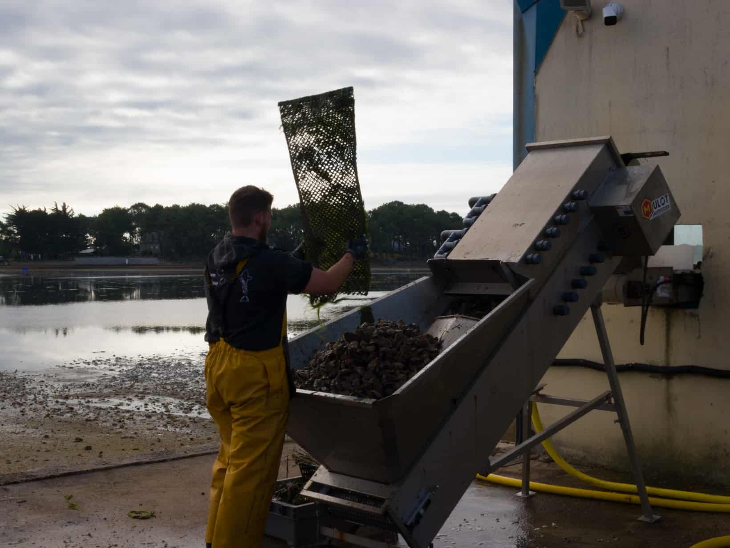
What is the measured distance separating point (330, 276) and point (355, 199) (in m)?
0.60

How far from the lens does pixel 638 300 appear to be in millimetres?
5691

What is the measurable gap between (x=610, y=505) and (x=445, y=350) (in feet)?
9.25

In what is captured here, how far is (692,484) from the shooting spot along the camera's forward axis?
19.7 ft

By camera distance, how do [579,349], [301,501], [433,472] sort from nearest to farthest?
[433,472] → [301,501] → [579,349]

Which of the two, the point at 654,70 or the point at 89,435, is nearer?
the point at 654,70

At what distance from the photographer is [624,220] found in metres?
4.59

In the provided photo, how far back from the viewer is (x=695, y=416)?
600 cm

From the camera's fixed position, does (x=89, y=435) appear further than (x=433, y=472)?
Yes

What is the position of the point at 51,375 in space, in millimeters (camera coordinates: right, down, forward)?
(-4722, 1527, 11703)

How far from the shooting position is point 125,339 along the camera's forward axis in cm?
1611

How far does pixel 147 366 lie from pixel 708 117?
9517 mm

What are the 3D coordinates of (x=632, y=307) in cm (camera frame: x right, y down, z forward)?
(217, 27, 629)

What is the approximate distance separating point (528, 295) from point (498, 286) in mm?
220

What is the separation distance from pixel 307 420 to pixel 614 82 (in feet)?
13.9

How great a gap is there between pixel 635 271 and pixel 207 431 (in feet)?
16.0

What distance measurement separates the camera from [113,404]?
9766 millimetres

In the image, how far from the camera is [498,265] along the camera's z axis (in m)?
4.27

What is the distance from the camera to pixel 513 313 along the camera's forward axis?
13.6ft

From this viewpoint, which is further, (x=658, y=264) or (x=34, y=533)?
(x=658, y=264)

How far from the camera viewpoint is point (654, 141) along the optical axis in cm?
623

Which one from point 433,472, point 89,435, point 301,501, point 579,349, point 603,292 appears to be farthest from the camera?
point 89,435

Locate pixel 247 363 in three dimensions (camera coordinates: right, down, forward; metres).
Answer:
(-0.57, 0.43, 3.74)
